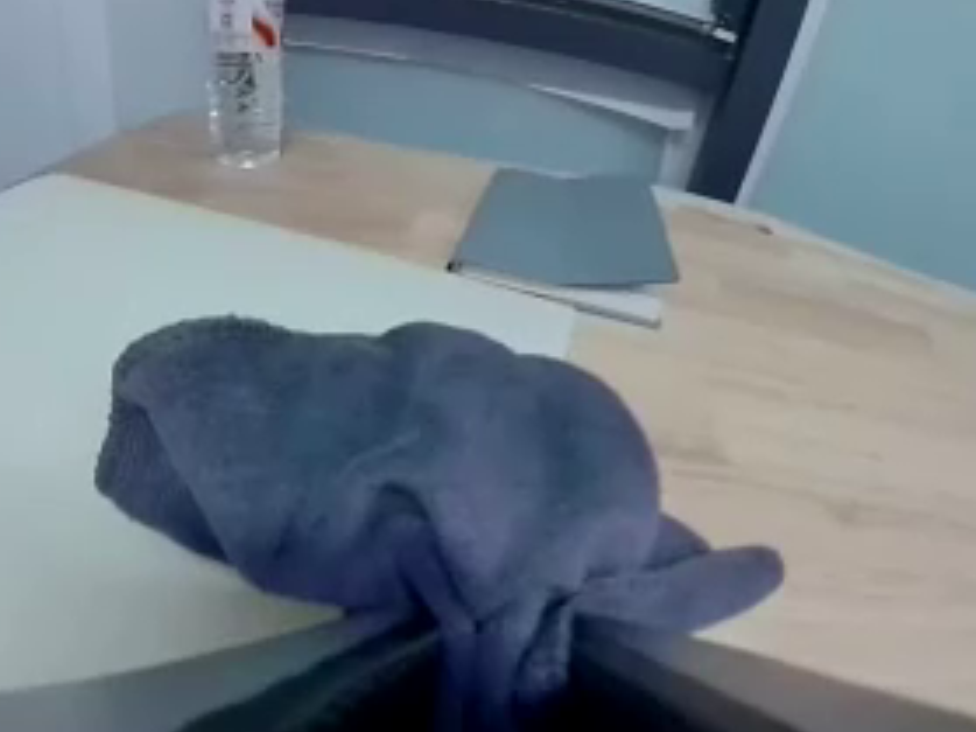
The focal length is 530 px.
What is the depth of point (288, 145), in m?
0.519
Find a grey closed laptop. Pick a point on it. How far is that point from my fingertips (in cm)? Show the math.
Where the fingertips would meet: at (472, 600), depth ≈ 10.7 cm
Grey closed laptop: at (568, 232), depth ≈ 39.4 cm
Ahead = object depth − fingertip depth = 39.4 − 10.7 = 28.7 cm
Right of the fingertips ≈ 5.5 cm
Down from the fingertips ≈ -14.3 cm
Total distance = √(ahead² + right² + down²) = √(28.7² + 5.5² + (-14.3)²) = 32.5 cm
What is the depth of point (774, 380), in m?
0.328
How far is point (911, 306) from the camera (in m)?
0.490
